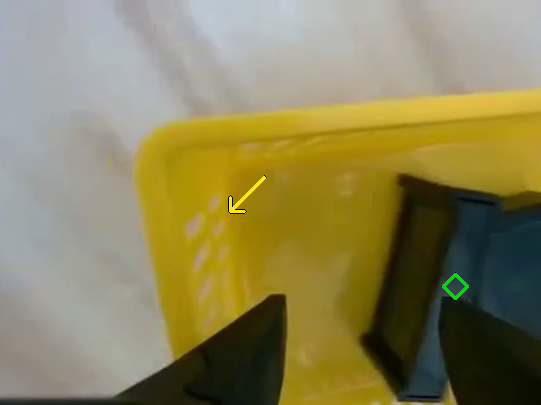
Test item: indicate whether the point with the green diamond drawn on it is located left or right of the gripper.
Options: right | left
right
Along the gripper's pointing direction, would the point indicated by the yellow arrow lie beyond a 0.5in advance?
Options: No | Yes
Yes
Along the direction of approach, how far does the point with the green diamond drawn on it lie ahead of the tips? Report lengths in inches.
0.7in
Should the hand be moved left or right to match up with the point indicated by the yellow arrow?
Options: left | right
left
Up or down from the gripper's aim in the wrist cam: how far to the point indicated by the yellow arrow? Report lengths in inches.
up: 0.7in
